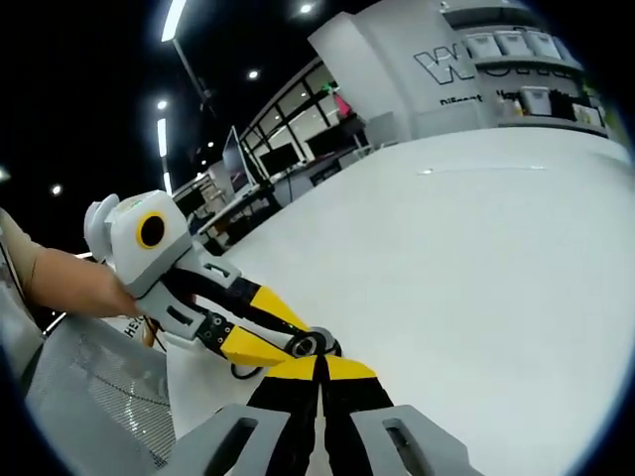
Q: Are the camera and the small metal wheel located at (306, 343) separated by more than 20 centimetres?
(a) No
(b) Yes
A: a
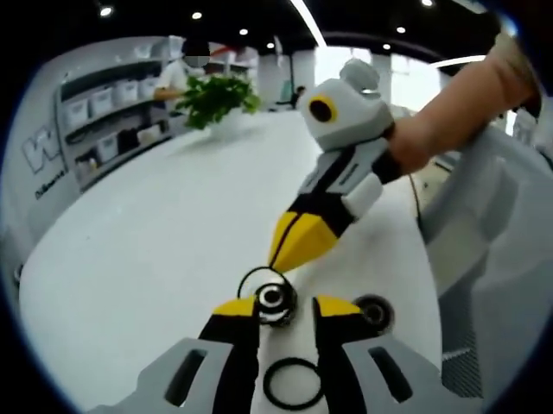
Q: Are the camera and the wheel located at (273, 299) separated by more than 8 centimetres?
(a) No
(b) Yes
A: b
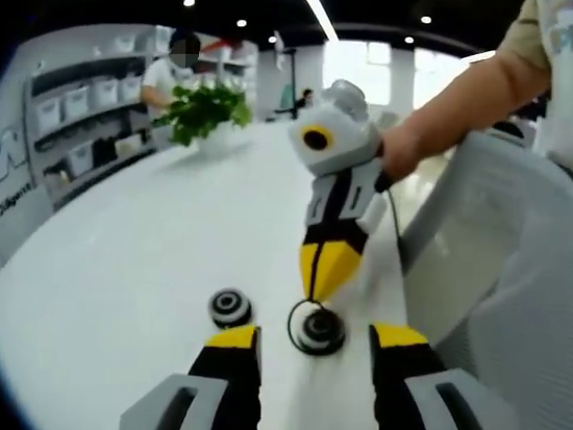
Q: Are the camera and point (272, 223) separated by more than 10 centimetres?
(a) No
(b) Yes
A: b
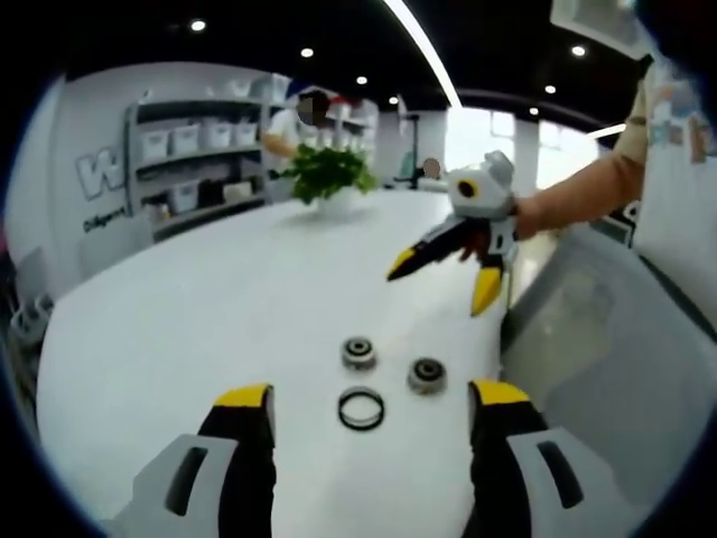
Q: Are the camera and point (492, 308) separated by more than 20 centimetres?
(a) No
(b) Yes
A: b
